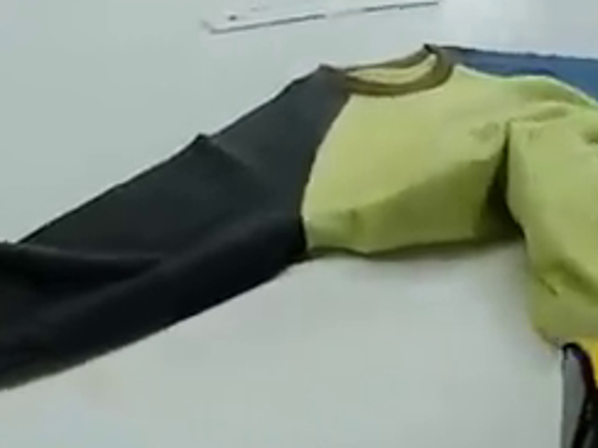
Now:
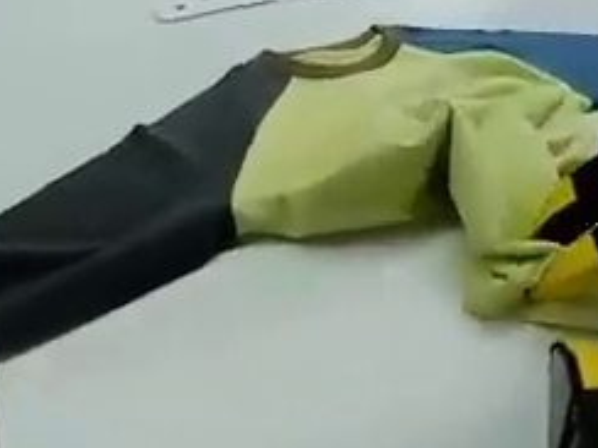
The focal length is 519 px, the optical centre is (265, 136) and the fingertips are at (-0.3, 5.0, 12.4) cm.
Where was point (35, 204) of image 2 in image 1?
[94, 210]
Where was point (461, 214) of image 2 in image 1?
[524, 233]
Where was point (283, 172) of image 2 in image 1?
[352, 187]
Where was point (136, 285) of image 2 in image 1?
[203, 296]
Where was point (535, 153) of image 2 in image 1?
[590, 170]
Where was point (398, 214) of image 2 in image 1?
[463, 231]
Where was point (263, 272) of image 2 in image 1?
[330, 287]
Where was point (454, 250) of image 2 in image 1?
[516, 269]
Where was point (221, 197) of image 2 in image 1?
[291, 209]
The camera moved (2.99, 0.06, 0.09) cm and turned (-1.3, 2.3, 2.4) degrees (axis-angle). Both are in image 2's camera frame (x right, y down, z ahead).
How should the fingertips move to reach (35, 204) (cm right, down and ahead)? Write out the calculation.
Match in image 1: (94, 210)
Lens distortion: too large to triangulate
Depth by eye ≈ 31.9 cm
Right of the camera ≈ -15.3 cm
Down from the camera ≈ 4.5 cm
Offset = (right, down, depth) - fingertips = (-15.3, 4.5, 31.9) - (-0.3, 5.0, 12.4) = (-15.0, -0.5, 19.5) cm
Would the fingertips close on that exact spot? no
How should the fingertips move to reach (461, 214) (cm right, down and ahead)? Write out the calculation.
Match in image 1: (524, 233)
Lens distortion: too large to triangulate
Depth by eye ≈ 26.6 cm
Right of the camera ≈ 10.6 cm
Down from the camera ≈ 4.3 cm
Offset = (right, down, depth) - fingertips = (10.6, 4.3, 26.6) - (-0.3, 5.0, 12.4) = (10.9, -0.7, 14.2) cm
Would the fingertips close on that exact spot? no
